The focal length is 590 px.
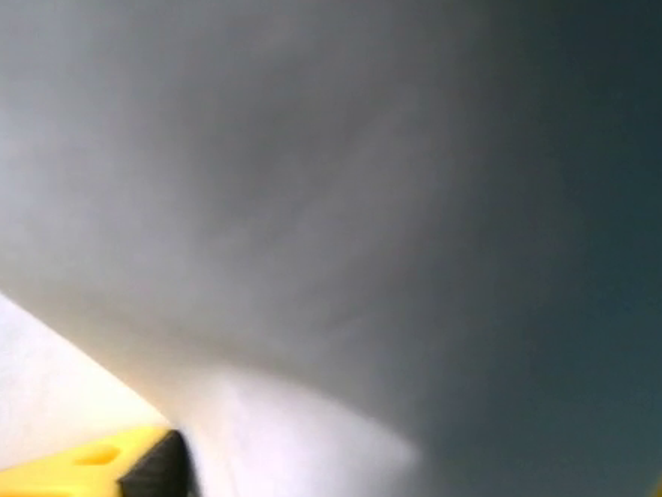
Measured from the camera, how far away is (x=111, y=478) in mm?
73

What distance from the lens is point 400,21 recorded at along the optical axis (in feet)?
0.149

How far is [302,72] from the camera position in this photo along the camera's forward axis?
0.047 metres

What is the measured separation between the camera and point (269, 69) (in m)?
0.047

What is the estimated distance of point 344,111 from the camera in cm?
4.5

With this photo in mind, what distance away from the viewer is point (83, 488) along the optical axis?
71mm

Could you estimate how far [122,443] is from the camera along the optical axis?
84mm

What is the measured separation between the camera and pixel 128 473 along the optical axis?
75 millimetres
